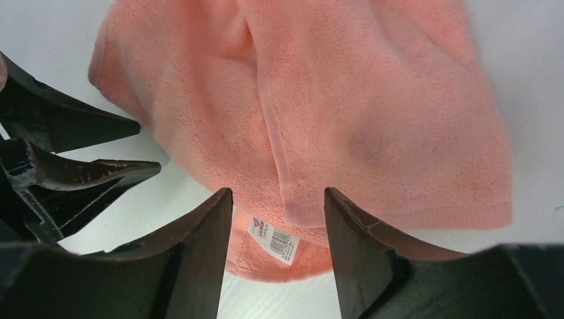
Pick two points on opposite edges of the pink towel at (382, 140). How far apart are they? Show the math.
True size ≈ 20.9 cm
Edges: (158, 140), (507, 140)
Size in pixels = 507 - 158 = 349 px
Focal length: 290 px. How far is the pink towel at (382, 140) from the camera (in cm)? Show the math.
Depth = focal length * true size / size in pixels = 290 * 20.9 / 349 = 17.4 cm
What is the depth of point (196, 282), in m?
0.09
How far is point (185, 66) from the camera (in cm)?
17.6
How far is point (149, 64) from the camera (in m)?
0.17
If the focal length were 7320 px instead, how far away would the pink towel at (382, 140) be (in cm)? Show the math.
Depth = focal length * true size / size in pixels = 7320 * 20.9 / 349 = 438.4 cm
